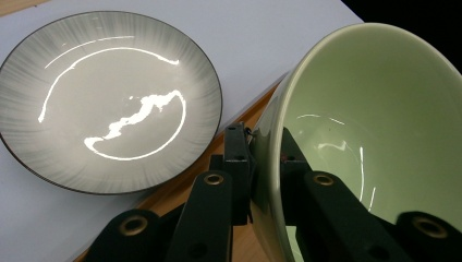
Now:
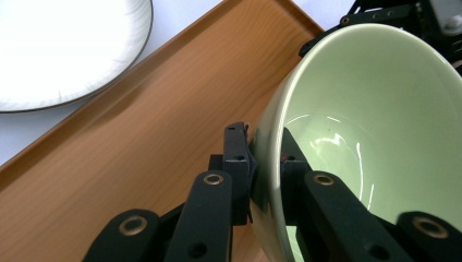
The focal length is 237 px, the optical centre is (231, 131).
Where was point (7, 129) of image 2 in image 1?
[102, 200]
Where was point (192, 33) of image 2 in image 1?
[249, 114]
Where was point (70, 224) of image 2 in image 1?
out of view
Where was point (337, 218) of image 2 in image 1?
on the gripper
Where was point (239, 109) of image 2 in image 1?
hidden
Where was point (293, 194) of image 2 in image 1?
on the gripper
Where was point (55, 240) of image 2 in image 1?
out of view
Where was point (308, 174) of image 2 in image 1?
on the gripper
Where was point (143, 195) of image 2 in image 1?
out of view
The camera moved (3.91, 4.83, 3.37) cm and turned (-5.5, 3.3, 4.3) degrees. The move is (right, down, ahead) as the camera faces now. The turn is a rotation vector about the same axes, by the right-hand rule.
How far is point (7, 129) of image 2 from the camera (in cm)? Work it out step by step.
Match in image 1: (102, 200)
Lens distortion: small
Without the rotation = (102, 200) rotated by (5.5, -3.3, -4.3) degrees = (92, 188)
Disparity in x = 92 - 7 = 85 px
Pixels from centre = 92 - 231 = -139 px
Depth = (focal length * move right - pixels from centre * move ahead) / disparity = (237 * 3.91 - (-139) * 3.37) / 85 = (926.67 - (-468.43)) / 85 = 1395.1 / 85 = 16.4 cm
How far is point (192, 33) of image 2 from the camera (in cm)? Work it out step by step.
Match in image 1: (249, 114)
Lens distortion: small
Without the rotation = (249, 114) rotated by (5.5, -3.3, -4.3) degrees = (233, 90)
Disparity in y = 90 - 33 = 57 px
Pixels from centre = 90 - 131 = -41 px
Depth = (focal length * move down - pixels from centre * move ahead) / disparity = (237 * 4.83 - (-41) * 3.37) / 57 = (1144.71 - (-138.17)) / 57 = 1282.88 / 57 = 22.5 cm
